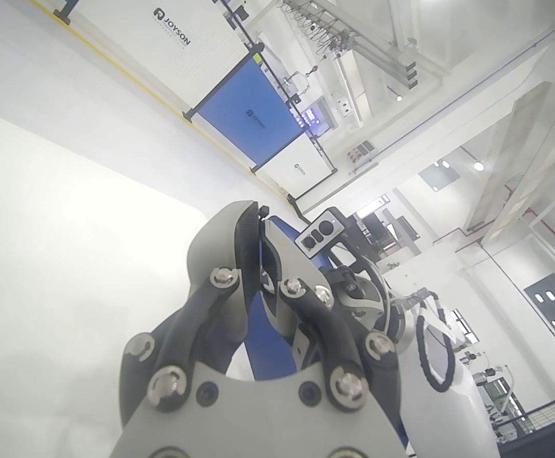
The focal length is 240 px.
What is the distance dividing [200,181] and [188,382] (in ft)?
8.157

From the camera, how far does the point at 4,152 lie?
1.026ft

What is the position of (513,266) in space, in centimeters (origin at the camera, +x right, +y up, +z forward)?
(624.7, -99.6, 638.8)

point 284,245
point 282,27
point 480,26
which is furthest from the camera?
point 282,27

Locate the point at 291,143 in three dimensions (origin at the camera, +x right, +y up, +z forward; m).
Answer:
(0.219, 1.368, 3.877)

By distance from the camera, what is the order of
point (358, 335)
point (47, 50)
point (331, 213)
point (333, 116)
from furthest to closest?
point (333, 116) > point (47, 50) > point (331, 213) > point (358, 335)

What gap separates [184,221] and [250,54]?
285.1cm

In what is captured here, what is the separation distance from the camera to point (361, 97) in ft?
17.021

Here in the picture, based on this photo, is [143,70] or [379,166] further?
[379,166]

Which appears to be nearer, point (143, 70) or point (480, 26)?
point (143, 70)

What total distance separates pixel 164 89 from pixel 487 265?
846.8cm

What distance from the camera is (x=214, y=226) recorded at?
111 mm

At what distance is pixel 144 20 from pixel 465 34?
15.139 ft

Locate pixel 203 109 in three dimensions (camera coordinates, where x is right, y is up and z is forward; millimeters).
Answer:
(-943, 1518, 2998)

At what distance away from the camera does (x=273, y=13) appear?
13.667 ft

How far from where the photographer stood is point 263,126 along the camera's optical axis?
346.5 centimetres

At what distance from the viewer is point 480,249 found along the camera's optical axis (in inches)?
268.14

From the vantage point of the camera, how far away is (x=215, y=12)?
2241mm

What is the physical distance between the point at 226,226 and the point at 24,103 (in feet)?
6.001

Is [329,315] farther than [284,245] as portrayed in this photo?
No

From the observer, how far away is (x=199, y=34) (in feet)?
7.693

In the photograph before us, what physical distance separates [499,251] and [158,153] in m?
8.583

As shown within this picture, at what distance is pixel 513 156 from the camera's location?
4943 mm
